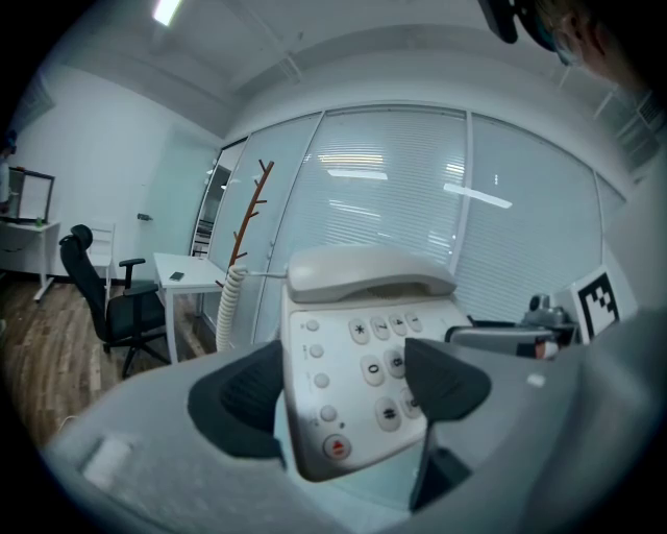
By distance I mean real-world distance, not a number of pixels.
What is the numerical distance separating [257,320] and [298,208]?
3.032ft

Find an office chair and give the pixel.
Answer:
(133, 311)

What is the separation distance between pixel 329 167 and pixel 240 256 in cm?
87.1

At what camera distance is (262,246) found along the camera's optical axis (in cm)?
117.1

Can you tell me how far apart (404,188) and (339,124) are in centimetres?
77.2

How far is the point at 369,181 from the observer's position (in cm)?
85.3

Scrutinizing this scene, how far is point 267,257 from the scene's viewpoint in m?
1.133

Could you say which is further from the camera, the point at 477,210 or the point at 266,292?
the point at 266,292

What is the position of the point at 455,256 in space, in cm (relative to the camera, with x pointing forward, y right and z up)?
(65.9, 58.4, 5.4)

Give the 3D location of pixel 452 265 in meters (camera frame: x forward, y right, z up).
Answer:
(0.665, 0.568, 0.008)

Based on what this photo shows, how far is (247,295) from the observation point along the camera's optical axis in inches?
47.83

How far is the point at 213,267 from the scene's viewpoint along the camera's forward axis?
4.547 ft

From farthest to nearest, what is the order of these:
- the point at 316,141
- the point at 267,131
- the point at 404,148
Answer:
the point at 267,131, the point at 316,141, the point at 404,148

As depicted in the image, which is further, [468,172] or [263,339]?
[263,339]

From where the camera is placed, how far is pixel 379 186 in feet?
2.715

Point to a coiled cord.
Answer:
[229,304]

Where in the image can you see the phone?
(365, 355)

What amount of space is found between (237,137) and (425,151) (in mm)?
2370

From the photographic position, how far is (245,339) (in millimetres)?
1215

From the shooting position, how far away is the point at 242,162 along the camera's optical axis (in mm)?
1447
